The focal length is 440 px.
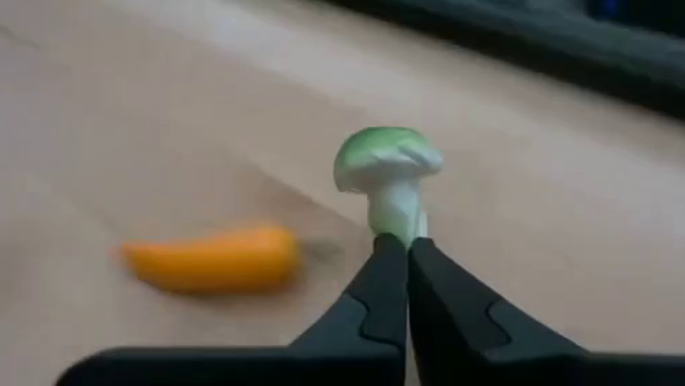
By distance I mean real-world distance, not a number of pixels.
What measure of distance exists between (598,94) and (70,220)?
21.2 centimetres

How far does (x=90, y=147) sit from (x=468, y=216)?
0.486 ft

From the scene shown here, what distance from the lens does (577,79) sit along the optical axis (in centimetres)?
18.5

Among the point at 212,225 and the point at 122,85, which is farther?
the point at 122,85

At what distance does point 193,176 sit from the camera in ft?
0.55

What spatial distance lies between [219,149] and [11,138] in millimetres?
88

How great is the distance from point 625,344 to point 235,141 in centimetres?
14.7

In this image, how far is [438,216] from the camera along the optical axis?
147 millimetres

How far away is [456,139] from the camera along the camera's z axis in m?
0.17

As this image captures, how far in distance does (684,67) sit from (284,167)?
16.4cm

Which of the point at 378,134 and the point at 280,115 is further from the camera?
the point at 280,115

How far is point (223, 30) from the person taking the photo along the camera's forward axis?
0.791 ft

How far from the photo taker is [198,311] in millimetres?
130

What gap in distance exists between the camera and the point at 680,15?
5.538 ft

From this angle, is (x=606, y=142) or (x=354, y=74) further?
(x=354, y=74)

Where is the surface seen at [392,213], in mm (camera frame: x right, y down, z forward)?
(14, 5, 119)

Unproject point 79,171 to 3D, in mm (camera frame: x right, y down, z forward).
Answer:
(-98, -8, 172)

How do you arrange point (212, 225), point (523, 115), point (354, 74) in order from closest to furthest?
point (212, 225) < point (523, 115) < point (354, 74)

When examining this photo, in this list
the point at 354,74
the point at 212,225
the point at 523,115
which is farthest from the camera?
the point at 354,74

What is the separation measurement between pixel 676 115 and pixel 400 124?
11.1cm

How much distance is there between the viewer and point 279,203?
15.5cm

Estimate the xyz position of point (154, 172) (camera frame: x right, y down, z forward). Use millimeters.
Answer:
(-69, -8, 169)

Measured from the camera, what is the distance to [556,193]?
0.15 meters
